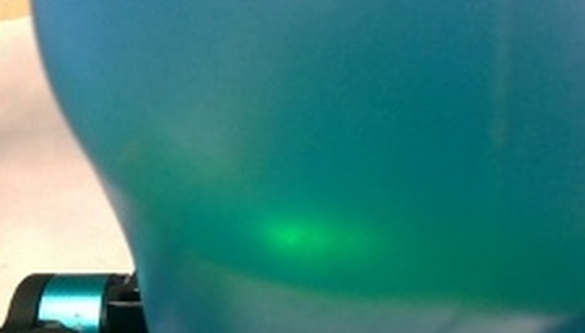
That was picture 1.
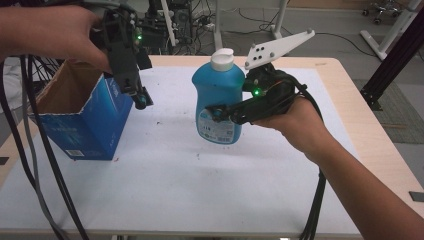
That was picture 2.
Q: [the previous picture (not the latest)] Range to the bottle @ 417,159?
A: Roughly 0.048 metres.
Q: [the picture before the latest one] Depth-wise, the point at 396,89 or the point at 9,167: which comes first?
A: That's the point at 396,89.
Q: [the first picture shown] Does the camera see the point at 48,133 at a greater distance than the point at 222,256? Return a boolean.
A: True
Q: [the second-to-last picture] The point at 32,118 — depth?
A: About 0.394 metres from the camera.
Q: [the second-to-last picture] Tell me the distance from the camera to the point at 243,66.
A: 0.049 metres, roughly.
